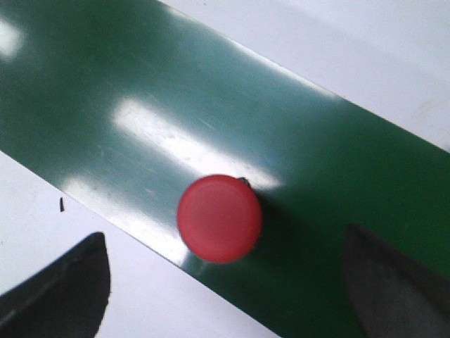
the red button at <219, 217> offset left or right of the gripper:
left 0.4 centimetres
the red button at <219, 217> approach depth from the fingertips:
2.9 centimetres
